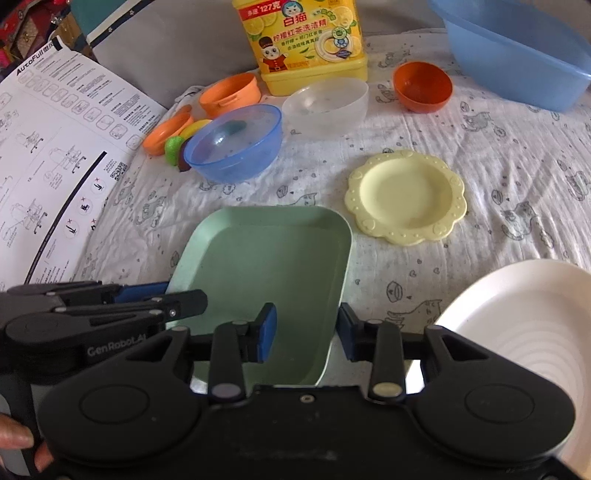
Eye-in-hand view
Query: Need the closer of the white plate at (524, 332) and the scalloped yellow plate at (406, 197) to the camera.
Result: white plate
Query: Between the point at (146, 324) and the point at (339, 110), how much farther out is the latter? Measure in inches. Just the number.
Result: 4.1
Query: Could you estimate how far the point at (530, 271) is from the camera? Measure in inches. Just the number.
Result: 5.0
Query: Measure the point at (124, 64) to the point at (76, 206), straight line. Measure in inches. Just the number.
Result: 15.4
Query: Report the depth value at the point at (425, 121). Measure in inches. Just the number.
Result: 9.9
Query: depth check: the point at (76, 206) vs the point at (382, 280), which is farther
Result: point at (76, 206)
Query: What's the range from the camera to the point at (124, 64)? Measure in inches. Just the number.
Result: 17.8
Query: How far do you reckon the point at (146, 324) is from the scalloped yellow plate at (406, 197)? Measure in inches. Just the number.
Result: 7.9
